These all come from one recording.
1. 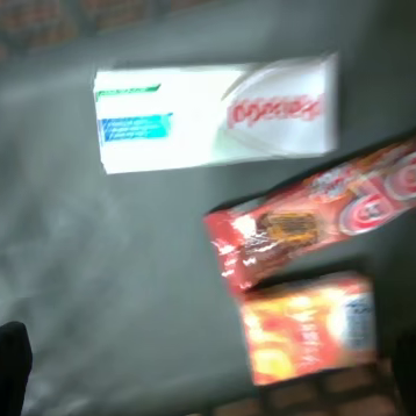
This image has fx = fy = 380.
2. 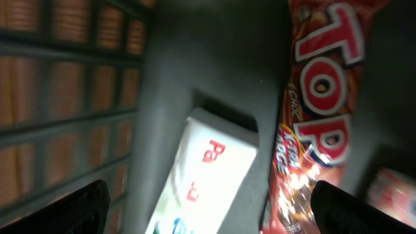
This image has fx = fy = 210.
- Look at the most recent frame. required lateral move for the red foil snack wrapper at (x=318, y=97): right
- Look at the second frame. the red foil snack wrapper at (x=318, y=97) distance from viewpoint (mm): 128
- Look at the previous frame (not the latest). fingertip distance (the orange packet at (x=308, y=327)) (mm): 142
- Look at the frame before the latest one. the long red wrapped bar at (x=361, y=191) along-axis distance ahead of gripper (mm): 127
